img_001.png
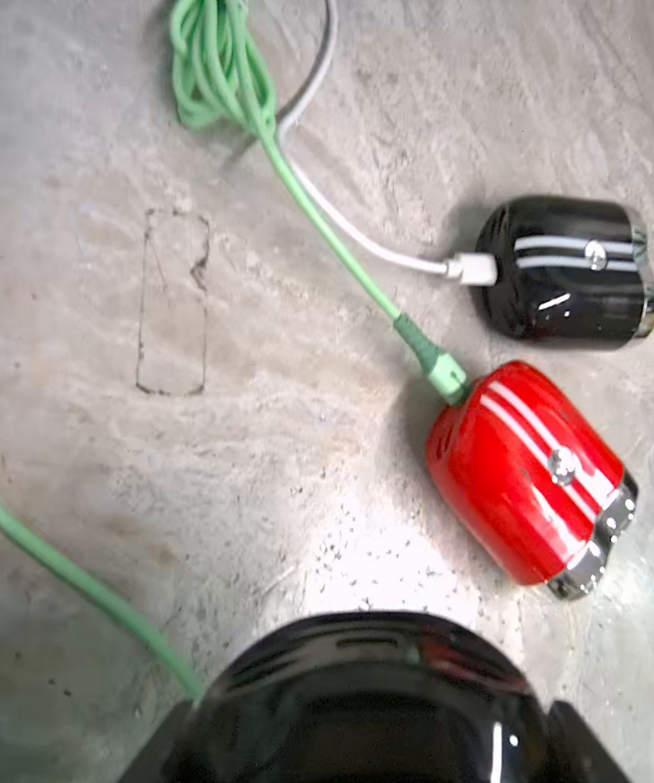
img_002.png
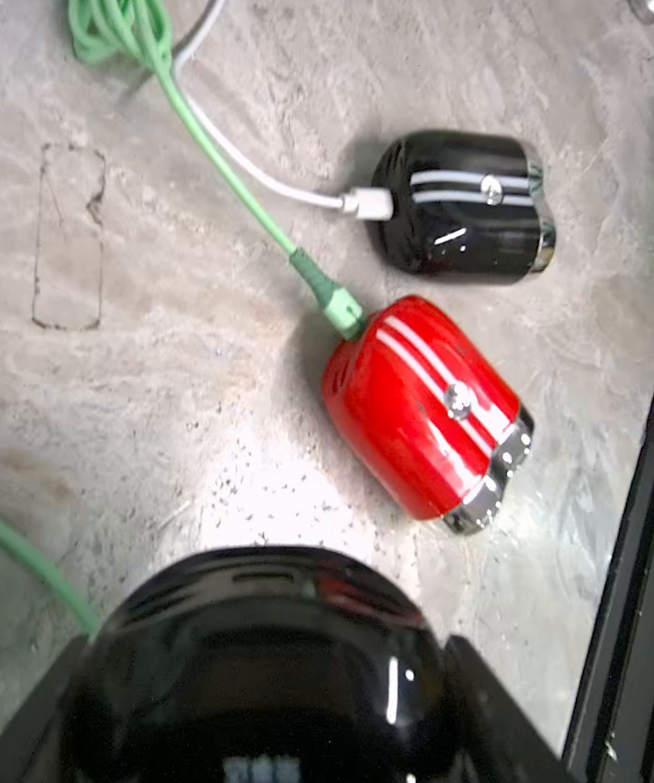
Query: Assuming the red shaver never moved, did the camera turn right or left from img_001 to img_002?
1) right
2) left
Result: 1) right
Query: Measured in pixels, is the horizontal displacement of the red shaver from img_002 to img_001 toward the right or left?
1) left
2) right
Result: 2) right
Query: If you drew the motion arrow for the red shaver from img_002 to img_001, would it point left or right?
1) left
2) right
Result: 2) right
